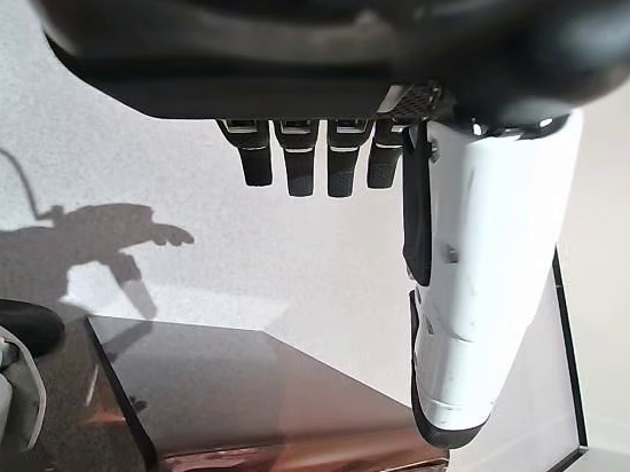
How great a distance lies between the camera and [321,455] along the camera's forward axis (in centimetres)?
24.4

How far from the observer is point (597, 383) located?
1354 millimetres

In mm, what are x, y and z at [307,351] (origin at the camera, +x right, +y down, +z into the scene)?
(-14, 216, 707)

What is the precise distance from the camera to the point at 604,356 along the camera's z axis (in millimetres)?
1336

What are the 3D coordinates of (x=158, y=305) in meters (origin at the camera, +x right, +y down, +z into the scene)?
(-0.229, 0.101, 0.553)

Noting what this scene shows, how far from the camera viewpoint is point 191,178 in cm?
61.2

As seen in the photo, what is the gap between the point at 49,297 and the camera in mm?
474

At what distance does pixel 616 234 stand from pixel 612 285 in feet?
0.62

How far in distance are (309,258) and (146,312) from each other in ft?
1.02

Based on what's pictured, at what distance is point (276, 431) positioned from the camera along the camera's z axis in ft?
0.82

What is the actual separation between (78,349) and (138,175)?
24.9 cm

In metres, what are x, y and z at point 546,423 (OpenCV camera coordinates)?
(0.793, 0.639, 1.277)

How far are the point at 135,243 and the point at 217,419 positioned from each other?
0.37m

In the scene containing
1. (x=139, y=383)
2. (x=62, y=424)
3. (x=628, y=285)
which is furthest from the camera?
(x=628, y=285)

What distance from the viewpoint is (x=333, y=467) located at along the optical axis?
0.24m

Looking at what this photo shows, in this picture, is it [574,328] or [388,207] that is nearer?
[388,207]

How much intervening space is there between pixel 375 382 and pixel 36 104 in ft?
2.50

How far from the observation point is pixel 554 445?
4.230 ft

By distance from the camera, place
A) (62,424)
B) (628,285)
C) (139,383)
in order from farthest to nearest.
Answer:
(628,285), (62,424), (139,383)

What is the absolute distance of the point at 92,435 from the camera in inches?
19.05

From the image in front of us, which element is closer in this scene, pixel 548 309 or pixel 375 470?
pixel 375 470

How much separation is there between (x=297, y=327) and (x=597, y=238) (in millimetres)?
1297

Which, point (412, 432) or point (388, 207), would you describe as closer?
point (412, 432)
